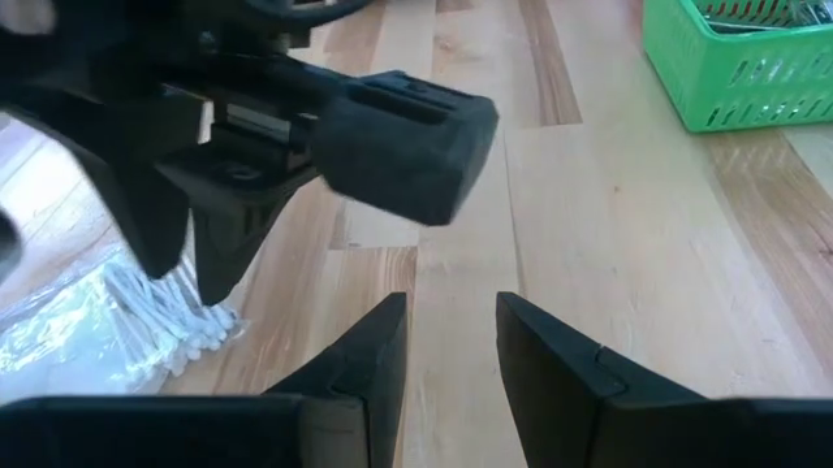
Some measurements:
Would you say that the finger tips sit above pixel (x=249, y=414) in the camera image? Yes
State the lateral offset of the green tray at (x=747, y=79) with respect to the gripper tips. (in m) 0.13 metres to the right
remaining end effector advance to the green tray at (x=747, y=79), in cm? Approx. 10 centimetres
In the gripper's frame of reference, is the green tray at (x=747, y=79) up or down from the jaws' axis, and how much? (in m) 0.06 metres up
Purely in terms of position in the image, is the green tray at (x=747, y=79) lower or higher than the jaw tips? Higher
